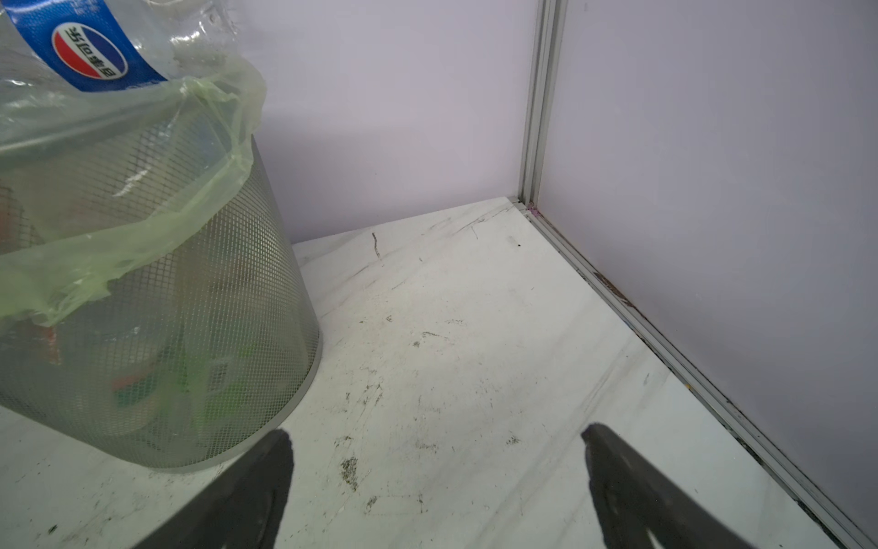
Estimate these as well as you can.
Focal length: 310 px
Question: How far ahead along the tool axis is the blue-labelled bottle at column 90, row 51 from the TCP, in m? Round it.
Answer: 0.13 metres

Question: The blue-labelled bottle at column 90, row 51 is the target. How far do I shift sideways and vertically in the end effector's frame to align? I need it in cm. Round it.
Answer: 18 centimetres left and 11 centimetres up

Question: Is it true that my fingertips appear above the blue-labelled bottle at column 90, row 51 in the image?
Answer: no

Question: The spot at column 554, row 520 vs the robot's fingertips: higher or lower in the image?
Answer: lower

